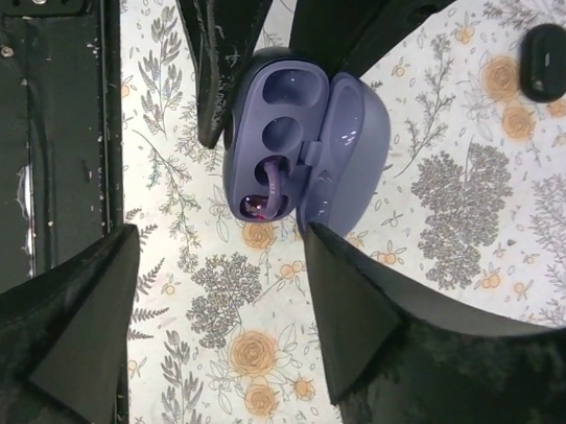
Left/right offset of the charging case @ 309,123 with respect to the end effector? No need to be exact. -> Just about 0.03 m to the right.
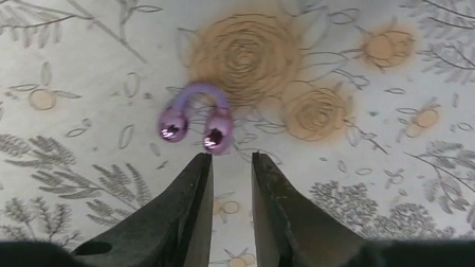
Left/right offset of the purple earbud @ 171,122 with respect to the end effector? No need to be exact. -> Just about 0.02 m to the left.
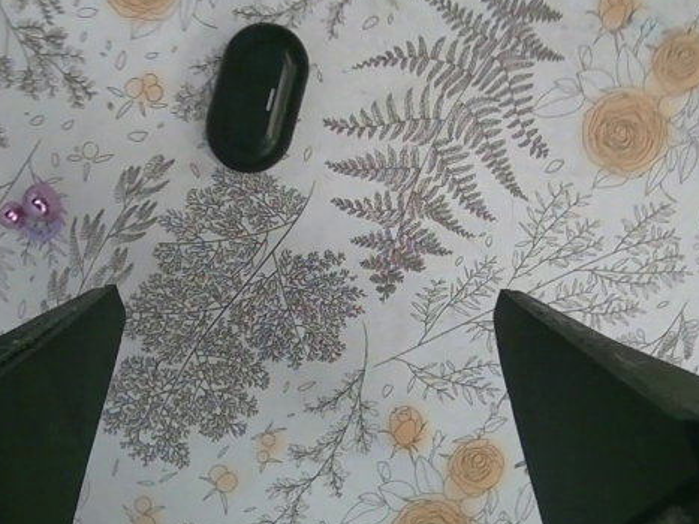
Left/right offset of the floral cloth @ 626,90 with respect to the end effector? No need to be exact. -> Just about 0.15 m to the right.
